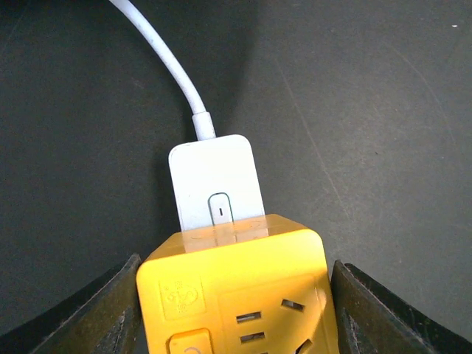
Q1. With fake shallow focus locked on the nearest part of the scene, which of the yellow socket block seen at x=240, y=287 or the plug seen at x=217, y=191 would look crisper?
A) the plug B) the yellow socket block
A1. B

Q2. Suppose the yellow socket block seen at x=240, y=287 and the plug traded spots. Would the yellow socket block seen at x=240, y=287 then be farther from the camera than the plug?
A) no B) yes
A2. B

